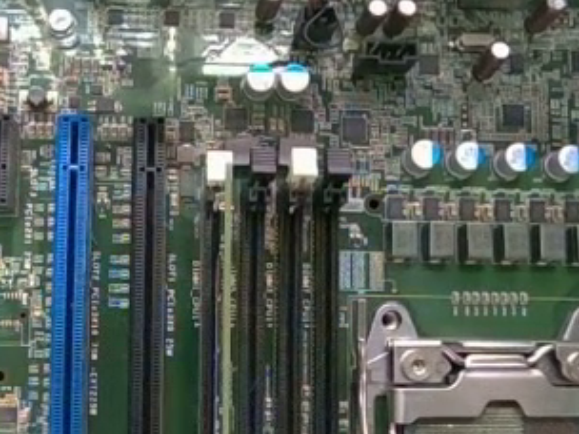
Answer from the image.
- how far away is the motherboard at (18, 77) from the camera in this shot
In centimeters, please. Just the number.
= 20.9
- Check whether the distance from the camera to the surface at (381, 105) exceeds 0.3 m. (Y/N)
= N
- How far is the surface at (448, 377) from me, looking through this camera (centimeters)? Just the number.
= 20.8
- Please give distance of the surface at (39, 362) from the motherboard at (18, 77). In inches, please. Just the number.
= 3.2
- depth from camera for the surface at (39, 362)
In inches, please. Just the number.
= 7.7
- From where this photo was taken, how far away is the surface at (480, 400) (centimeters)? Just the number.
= 20.6
